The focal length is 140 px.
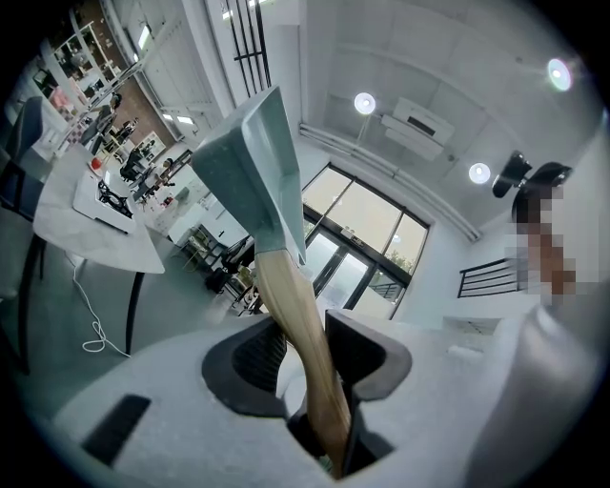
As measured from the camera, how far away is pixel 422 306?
2.049m

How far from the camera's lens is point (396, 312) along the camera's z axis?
7.847ft

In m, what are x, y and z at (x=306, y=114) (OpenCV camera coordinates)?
(0.021, -3.261, 3.039)

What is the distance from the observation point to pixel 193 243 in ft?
6.297

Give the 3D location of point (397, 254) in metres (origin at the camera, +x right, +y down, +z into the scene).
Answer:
(2.024, 0.306, 2.835)

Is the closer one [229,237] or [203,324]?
[203,324]

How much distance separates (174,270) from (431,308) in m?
4.301

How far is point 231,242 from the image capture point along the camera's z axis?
2651 millimetres

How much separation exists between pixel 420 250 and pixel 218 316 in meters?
4.173

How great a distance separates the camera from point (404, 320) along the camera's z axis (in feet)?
6.651

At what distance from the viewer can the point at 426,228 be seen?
9.999ft

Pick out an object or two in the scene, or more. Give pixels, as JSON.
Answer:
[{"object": "black grate", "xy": [112, 197]}, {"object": "handle", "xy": [297, 330]}, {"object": "pan", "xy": [254, 162]}]

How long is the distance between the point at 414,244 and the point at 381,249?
0.937 m

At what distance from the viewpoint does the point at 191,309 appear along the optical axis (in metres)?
1.418

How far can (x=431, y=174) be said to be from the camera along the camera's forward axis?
109.88 inches

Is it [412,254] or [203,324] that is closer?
[203,324]

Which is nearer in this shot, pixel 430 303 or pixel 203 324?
pixel 203 324

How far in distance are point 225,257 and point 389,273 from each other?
326.0 cm
